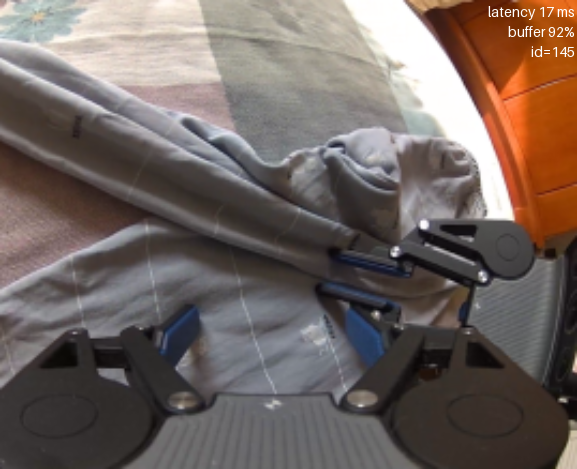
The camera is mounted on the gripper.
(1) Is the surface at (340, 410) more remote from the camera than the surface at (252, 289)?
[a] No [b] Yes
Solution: [a] No
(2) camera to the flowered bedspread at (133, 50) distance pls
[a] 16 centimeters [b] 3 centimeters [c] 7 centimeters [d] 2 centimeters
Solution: [a] 16 centimeters
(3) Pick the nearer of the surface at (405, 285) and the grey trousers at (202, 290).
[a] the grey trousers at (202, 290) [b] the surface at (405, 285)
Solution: [a] the grey trousers at (202, 290)
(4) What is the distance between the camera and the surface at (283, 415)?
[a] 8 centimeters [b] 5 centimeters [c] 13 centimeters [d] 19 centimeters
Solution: [b] 5 centimeters
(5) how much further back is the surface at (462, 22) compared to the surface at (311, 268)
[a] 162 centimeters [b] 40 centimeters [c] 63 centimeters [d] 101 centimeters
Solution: [b] 40 centimeters
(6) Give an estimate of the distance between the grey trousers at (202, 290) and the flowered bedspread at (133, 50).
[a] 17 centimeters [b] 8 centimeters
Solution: [a] 17 centimeters
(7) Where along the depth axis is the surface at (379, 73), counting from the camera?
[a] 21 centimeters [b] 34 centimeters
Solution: [b] 34 centimeters
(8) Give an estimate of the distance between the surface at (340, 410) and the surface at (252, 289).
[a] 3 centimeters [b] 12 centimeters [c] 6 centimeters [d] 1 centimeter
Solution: [b] 12 centimeters
